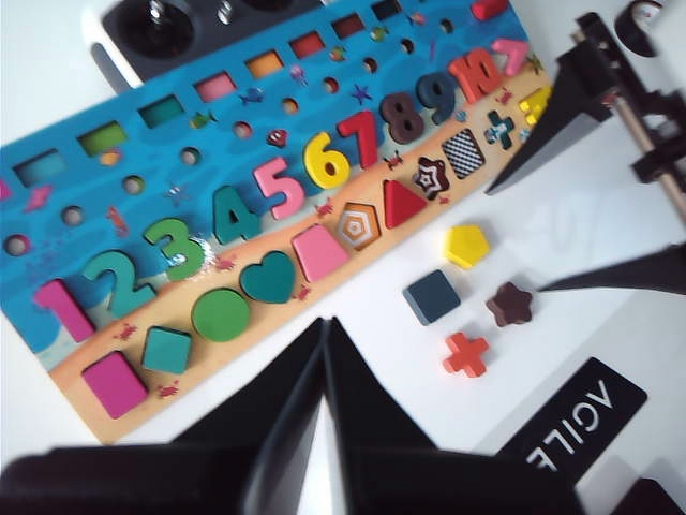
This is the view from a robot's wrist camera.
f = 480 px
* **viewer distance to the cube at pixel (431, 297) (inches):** 14.1
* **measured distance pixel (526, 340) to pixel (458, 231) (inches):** 4.0
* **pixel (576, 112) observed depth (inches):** 9.8
